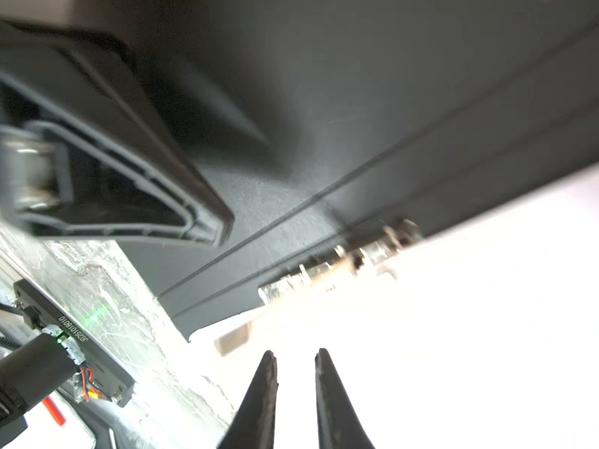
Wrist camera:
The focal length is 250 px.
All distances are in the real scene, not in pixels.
**what is distance between the point at (313, 143) and the point at (388, 328)**
0.095 m

**distance camera the point at (388, 328)**
0.132 m

**Depth to the point at (15, 139), please.**
0.076 m

**Depth reading at the point at (519, 61)?**
0.078 m

**What's nearer the camera in this picture, the point at (252, 295) or the point at (313, 143)?**
the point at (313, 143)

